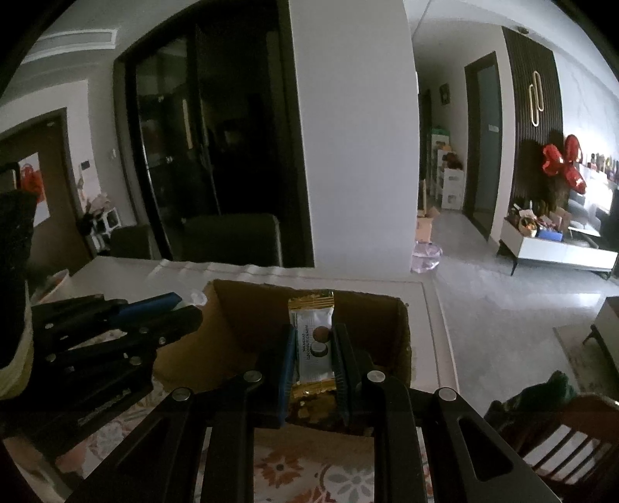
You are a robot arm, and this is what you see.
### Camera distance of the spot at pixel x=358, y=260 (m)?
About 1.425 m

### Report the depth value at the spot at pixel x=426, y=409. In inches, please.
About 2.4 in

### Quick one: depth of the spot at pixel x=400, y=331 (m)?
About 0.221 m

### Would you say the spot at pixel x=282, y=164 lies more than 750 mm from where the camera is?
Yes

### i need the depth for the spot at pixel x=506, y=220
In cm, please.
About 160.1 cm

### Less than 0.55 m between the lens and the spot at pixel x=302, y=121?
No

